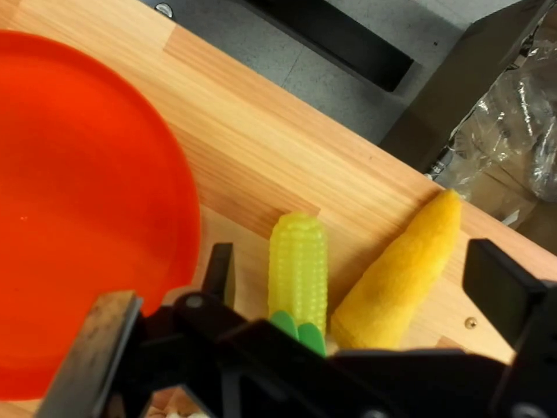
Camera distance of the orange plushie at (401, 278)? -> 234 millimeters
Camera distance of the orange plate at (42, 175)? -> 229 millimeters
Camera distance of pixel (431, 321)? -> 270 millimeters
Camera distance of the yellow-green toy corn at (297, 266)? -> 224 millimeters
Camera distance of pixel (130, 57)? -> 227 millimeters
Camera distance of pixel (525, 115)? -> 825 millimeters
